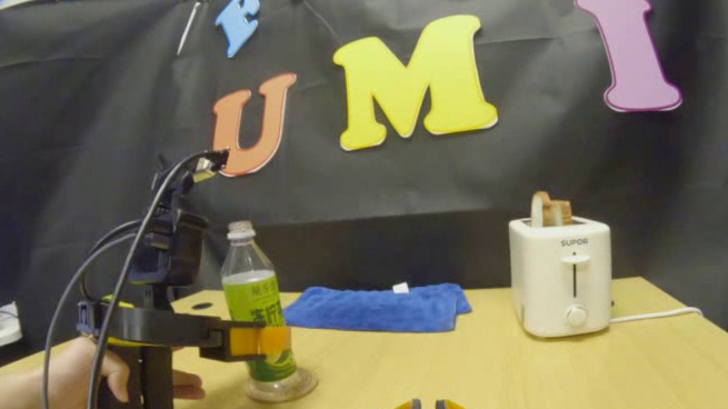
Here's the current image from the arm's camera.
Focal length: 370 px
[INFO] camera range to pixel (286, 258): 0.854m
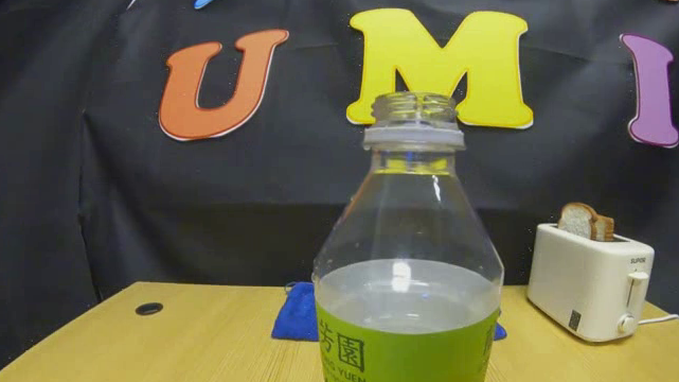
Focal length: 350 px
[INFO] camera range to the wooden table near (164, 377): 0.292m
